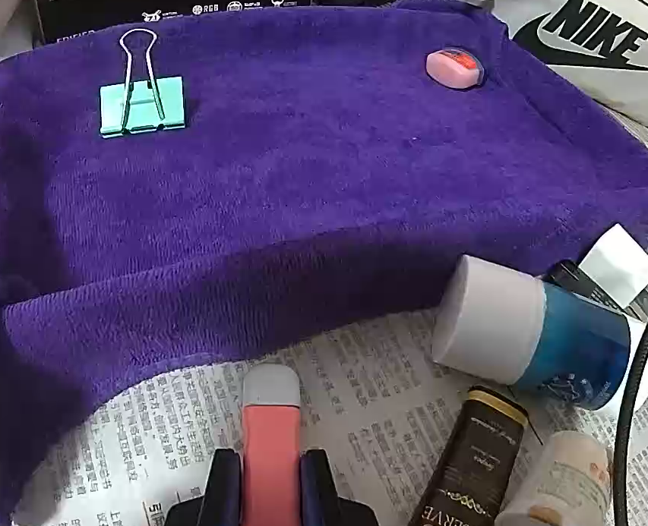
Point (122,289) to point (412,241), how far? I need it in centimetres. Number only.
8.2
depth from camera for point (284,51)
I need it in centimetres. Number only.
27.6
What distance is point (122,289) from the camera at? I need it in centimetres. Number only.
10.8
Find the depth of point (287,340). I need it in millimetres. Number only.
143
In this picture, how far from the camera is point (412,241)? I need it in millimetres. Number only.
136
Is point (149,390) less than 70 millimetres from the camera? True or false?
false
